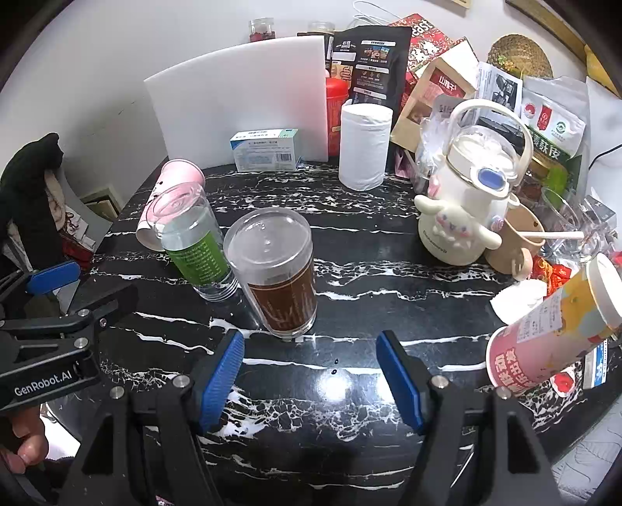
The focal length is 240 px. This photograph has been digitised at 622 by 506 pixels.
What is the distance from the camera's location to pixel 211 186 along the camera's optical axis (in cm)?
42.1

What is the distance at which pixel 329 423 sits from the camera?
0.187 m

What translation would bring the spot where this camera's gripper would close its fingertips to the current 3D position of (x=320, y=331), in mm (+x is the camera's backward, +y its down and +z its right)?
(-115, 28, 11)

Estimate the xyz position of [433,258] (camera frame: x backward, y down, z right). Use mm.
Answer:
(-289, -13, 165)

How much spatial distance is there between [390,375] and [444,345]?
0.564 ft

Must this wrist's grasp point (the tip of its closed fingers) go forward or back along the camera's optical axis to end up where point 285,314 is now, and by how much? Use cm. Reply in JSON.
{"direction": "forward", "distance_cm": 6.0}

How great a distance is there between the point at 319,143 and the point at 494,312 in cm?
40.3

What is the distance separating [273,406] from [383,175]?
1.243ft

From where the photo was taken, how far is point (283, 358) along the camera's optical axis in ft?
0.748

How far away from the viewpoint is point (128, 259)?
1.067 feet

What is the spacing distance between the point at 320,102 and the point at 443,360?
416mm

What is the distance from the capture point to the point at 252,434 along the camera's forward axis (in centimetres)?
18.2

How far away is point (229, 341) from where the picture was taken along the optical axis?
0.343 feet

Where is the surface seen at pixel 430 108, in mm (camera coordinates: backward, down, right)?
(-297, -270, 204)

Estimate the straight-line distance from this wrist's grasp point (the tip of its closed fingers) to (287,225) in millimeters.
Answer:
75

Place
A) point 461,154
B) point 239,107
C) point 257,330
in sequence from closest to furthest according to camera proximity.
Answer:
point 461,154 → point 257,330 → point 239,107

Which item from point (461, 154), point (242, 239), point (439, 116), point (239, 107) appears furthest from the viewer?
point (239, 107)

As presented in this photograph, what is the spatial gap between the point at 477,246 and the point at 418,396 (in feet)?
0.742

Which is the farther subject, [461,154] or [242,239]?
[461,154]

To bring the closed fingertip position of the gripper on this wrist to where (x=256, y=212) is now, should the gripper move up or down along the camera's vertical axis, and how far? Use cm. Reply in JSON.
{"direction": "up", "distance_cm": 7.8}

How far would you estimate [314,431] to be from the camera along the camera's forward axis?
0.183 metres

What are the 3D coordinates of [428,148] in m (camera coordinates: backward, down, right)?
(-0.277, -0.170, 0.168)

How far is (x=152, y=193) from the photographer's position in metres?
0.304

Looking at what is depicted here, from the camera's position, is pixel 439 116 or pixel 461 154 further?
pixel 439 116

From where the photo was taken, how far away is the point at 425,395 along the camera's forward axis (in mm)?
68

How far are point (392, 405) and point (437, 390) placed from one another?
0.156m

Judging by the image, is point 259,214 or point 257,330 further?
point 257,330
